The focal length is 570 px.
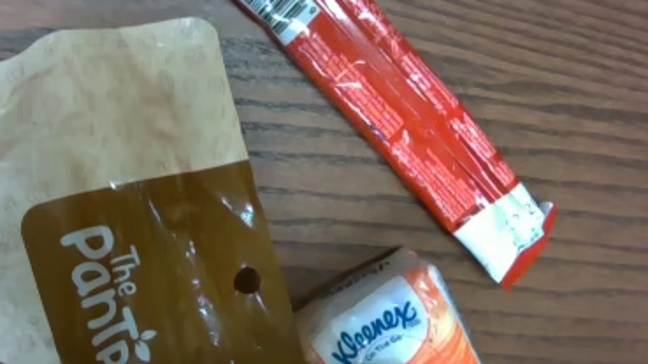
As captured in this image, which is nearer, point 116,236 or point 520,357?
point 116,236

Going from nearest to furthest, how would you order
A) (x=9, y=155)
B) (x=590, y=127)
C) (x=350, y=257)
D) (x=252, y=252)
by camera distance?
(x=9, y=155) → (x=252, y=252) → (x=350, y=257) → (x=590, y=127)

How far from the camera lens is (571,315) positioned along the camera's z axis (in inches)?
8.83

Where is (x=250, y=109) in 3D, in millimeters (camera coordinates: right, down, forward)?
(-24, -22, 180)

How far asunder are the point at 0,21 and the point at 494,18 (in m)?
0.15

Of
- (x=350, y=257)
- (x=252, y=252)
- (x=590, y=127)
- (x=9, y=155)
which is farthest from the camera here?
(x=590, y=127)

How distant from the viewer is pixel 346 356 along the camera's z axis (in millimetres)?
173

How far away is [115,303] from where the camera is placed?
0.14 metres

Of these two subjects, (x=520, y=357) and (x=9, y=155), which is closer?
(x=9, y=155)

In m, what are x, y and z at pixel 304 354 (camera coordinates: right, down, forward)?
(-0.006, 0.051, 0.166)

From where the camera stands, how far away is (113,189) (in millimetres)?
145

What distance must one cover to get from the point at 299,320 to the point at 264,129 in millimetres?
62

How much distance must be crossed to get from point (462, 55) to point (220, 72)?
0.274 ft

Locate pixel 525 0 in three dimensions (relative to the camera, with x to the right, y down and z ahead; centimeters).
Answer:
(6.7, -6.0, 20.3)

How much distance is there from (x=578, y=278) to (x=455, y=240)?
0.181 feet

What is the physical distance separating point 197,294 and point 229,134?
0.05 meters

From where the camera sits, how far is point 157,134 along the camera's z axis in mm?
153

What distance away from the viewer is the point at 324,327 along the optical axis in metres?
0.17

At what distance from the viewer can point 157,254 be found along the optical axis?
14.8cm

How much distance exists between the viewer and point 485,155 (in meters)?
0.19

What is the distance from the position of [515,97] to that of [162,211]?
0.420 ft

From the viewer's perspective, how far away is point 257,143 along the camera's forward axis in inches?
7.18

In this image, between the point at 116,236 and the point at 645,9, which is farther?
the point at 645,9
